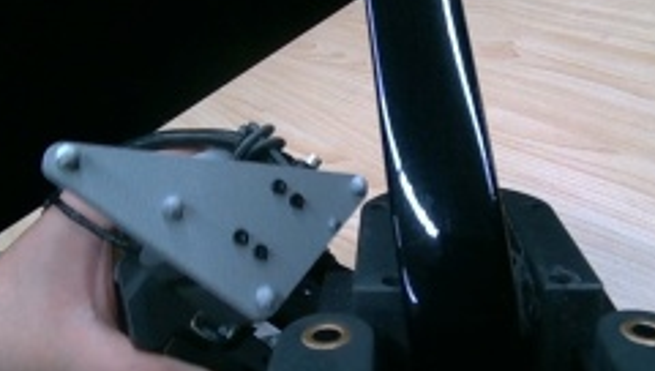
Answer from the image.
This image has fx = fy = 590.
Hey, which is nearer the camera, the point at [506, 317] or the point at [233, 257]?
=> point at [506, 317]
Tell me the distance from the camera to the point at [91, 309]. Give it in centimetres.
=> 21.1
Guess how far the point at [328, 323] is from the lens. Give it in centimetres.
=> 7.4
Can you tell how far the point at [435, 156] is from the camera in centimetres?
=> 7.8
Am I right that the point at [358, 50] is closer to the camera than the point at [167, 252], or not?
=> no
